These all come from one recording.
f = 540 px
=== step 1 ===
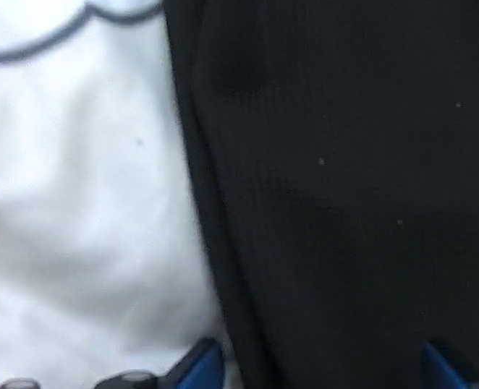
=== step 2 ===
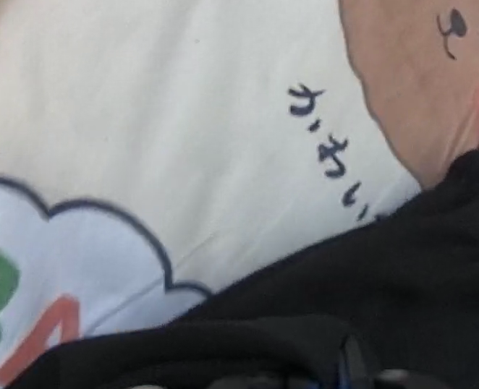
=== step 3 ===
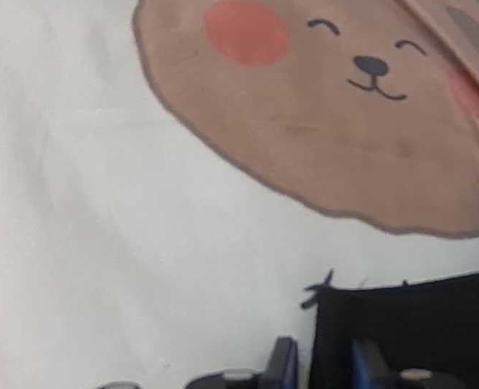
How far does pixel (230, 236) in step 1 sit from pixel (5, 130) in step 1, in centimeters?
approx. 6.7 centimetres
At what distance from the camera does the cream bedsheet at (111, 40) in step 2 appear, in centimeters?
approx. 18.6 centimetres
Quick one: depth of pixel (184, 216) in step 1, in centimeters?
approx. 14.4 centimetres
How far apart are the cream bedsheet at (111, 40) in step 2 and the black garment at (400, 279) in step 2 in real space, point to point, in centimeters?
approx. 15.0 centimetres
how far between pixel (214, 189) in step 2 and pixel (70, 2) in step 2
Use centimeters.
approx. 9.3 centimetres
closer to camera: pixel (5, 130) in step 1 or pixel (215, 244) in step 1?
pixel (5, 130) in step 1
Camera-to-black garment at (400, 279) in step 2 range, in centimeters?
approx. 21.8 centimetres
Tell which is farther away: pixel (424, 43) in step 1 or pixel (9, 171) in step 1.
pixel (424, 43) in step 1
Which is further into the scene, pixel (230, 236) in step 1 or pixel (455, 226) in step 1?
pixel (455, 226) in step 1
